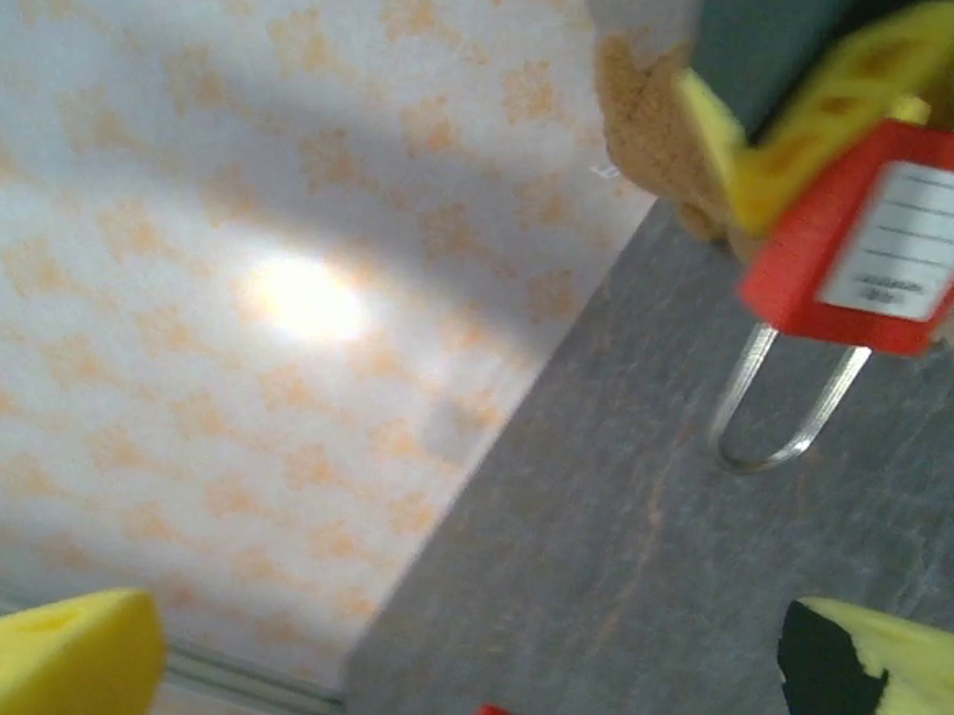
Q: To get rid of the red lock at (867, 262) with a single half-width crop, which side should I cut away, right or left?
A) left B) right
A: B
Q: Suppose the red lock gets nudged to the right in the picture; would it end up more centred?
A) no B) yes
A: A
